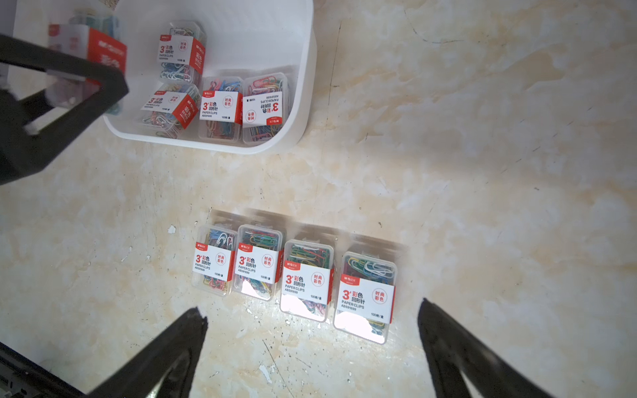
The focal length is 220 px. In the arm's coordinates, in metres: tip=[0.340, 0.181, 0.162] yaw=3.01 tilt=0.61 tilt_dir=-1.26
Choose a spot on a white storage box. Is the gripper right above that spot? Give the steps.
White storage box: at (259, 33)
Going straight down, the gripper lands at: (350, 261)
Gap right in the picture ~ -0.112 m
Gap up in the picture ~ 0.249 m
Picture right, in the arm's axes = (cos(yaw), sin(yaw)) = (cos(3.01), sin(3.01)) = (-0.991, 0.131)
Picture up, in the arm's axes = (-sin(yaw), cos(yaw)) = (-0.131, -0.991)
Move = gap right * picture right + gap up * picture up = -0.112 * (-0.991, 0.131) + 0.249 * (-0.131, -0.991) = (0.078, -0.261) m
New position = tip + move = (0.340, 0.181) + (0.078, -0.261) = (0.418, -0.080) m
Distance to move = sqrt(0.078**2 + (-0.261)**2) = 0.272 m
Lined up (within 0.02 m)? 0.272 >= 0.02, so no
